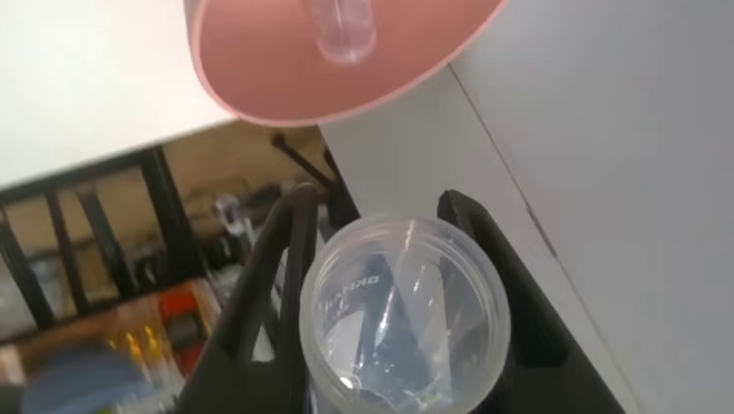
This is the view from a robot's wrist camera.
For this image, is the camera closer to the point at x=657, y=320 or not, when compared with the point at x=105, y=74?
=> No.
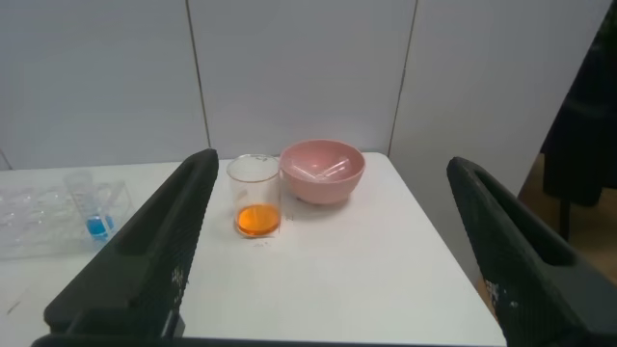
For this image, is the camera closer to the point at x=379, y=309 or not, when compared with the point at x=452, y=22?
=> Yes.
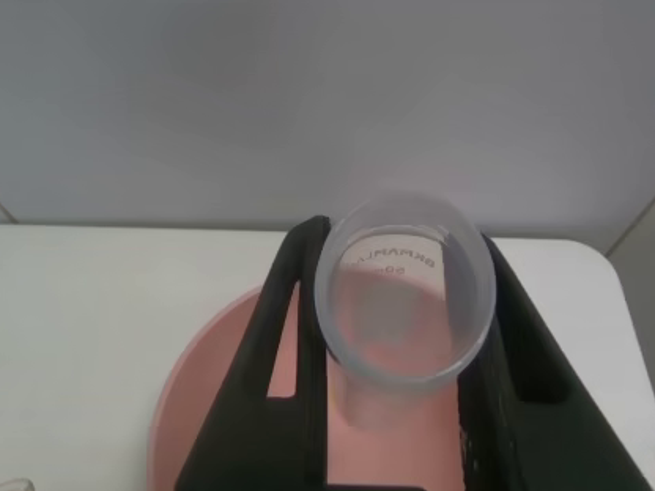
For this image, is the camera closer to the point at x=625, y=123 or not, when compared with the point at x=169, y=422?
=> No.
